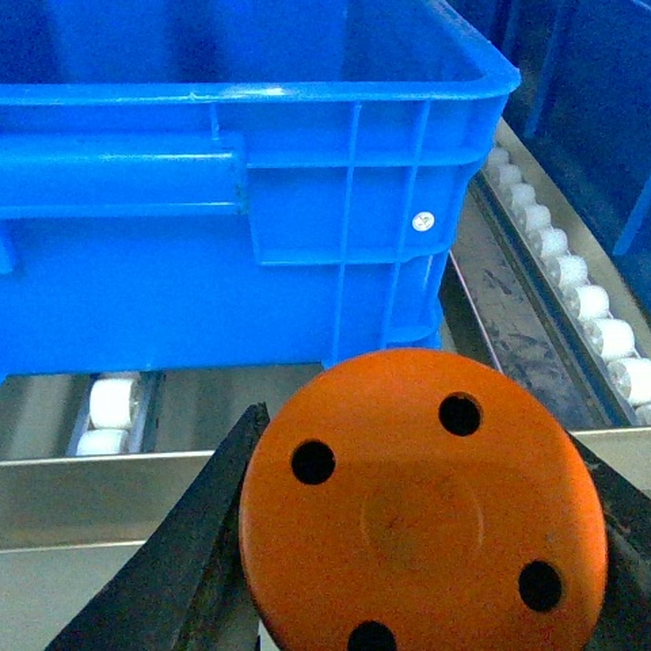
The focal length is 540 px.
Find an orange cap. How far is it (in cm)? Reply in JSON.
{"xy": [421, 507], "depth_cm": 6.6}
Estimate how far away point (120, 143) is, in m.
0.185
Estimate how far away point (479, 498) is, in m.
0.066
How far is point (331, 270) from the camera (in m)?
0.243
